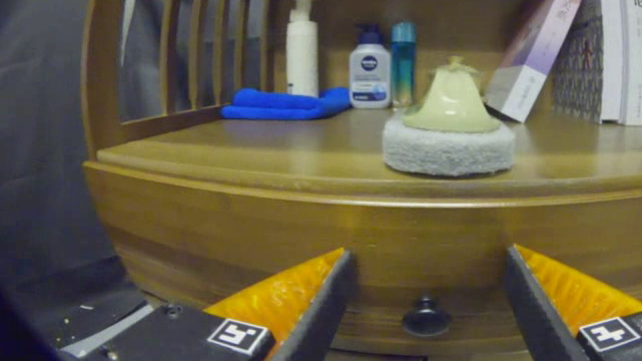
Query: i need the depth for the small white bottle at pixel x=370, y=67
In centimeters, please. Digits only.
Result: 43.0
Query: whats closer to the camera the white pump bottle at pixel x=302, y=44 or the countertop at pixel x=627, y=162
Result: countertop
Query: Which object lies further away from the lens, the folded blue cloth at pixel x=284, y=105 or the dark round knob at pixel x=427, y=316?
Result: folded blue cloth
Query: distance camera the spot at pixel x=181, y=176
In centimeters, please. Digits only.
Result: 19.0
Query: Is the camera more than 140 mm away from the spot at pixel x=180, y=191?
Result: yes
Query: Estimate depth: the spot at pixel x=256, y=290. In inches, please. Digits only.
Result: 4.8
